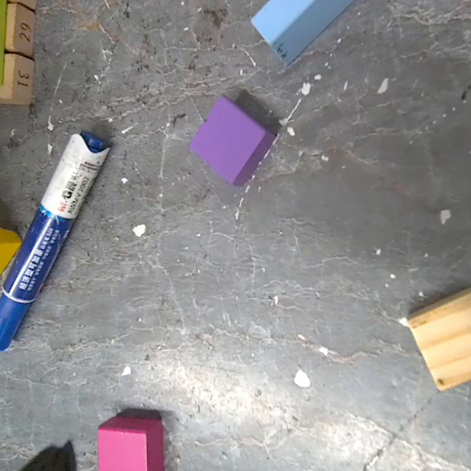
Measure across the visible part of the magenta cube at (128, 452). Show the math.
Physical size ≈ 3.4 cm
Edges: (98, 452), (165, 452)
Apparent size = 165 − 98 = 67 px
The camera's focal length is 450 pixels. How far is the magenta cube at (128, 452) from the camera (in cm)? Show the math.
Distance = focal length × physical size / apparent size = 450 × 3.4 / 67 = 22.8 cm
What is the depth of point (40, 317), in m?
0.265
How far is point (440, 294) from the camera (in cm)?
19.8
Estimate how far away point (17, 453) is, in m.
0.268
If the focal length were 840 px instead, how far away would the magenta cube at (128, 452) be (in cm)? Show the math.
Distance = focal length × physical size / apparent size = 840 × 3.4 / 67 = 42.6 cm
